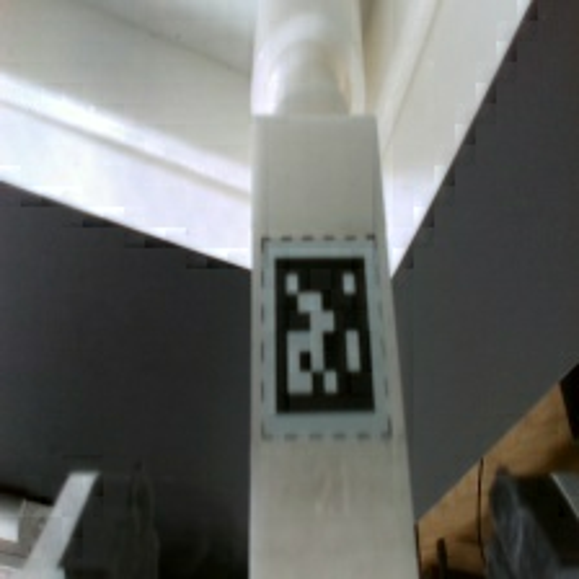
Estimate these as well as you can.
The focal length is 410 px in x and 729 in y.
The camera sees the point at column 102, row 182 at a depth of 0.135 m.
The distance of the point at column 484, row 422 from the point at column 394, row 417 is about 0.224 m.
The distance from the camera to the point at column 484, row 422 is 0.276 m.
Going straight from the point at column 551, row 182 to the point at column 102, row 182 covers 0.177 m.
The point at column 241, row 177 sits 0.133 m from the camera.
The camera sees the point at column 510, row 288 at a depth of 0.207 m.
